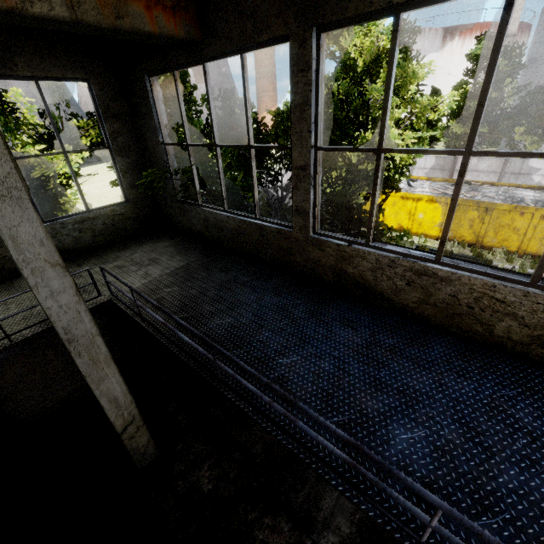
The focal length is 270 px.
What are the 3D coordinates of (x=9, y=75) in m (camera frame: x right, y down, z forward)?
(-4.70, -3.52, 4.90)

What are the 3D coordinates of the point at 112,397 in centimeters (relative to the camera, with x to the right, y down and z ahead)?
(-288, 227, 494)

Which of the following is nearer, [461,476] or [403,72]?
[461,476]

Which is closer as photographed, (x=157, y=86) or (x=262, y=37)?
(x=262, y=37)

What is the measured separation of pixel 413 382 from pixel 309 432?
1517 millimetres

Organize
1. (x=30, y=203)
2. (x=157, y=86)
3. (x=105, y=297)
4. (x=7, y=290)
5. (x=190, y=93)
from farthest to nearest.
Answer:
(x=190, y=93) → (x=157, y=86) → (x=7, y=290) → (x=105, y=297) → (x=30, y=203)

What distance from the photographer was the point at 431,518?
1.70m

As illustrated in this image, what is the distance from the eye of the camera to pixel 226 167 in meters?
7.45

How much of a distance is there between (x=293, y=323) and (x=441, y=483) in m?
2.33

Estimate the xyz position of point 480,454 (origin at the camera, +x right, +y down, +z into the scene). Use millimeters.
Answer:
(1845, 1612, 2401)

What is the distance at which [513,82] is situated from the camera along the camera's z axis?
18.2 m

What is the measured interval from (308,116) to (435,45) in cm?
5827

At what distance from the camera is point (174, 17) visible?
3933 millimetres

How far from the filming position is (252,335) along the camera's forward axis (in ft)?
12.7

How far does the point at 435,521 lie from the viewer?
5.49 feet

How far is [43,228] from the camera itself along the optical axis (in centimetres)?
350

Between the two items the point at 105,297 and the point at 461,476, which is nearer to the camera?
the point at 461,476

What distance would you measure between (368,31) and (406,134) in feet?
11.6

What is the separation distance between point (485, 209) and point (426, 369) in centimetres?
1513

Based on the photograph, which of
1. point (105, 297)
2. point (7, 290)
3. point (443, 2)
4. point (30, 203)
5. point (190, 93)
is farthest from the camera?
point (190, 93)

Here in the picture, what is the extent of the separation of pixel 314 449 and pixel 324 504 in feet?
13.8

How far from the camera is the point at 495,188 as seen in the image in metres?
15.8

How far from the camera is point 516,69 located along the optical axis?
707 inches
